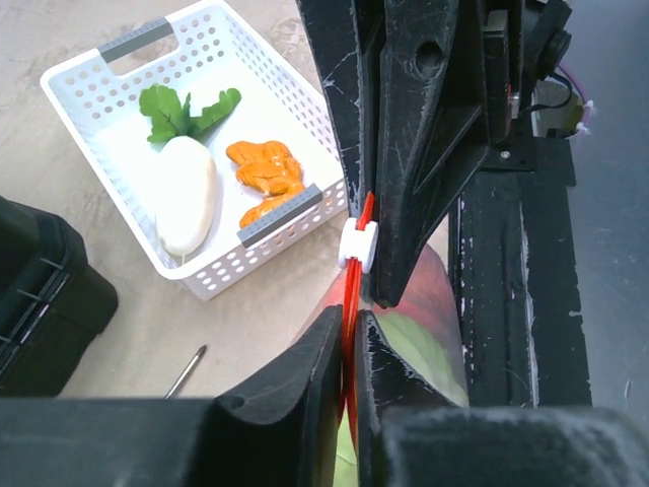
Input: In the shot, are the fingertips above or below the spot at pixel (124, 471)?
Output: Above
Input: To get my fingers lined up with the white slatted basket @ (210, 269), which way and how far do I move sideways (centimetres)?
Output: Left by 13.0 cm
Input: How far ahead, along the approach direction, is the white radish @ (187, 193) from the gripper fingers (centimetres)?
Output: 23.1 cm
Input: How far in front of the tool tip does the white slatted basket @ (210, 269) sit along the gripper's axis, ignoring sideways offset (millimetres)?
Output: 153 mm
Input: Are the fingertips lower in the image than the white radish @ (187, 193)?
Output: Yep
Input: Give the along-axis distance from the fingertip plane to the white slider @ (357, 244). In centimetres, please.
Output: 0.7 cm
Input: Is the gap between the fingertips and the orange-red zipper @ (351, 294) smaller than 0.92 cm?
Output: Nope
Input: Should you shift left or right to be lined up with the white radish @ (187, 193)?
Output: Left
